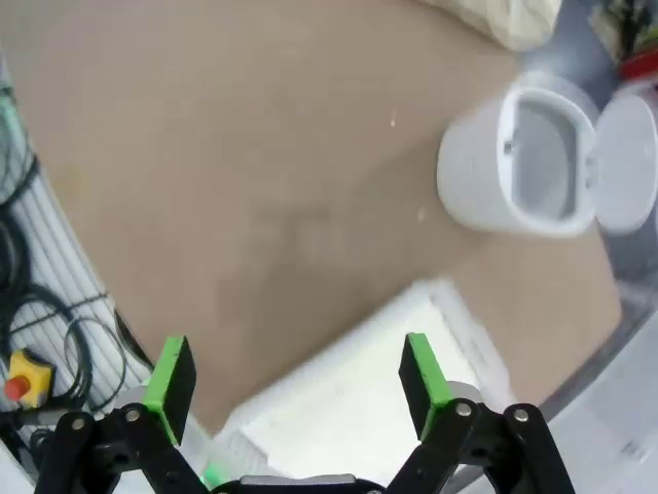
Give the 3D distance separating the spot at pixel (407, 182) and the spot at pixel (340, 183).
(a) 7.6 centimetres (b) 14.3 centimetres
a
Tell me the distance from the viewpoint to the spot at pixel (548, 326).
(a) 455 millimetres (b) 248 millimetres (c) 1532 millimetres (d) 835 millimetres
a
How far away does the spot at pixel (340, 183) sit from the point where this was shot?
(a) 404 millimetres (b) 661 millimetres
a
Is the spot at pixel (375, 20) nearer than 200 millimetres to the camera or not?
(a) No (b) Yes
a
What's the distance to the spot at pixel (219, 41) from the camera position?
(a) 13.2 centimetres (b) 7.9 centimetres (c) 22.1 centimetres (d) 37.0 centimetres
d
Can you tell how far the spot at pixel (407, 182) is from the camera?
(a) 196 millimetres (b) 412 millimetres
b
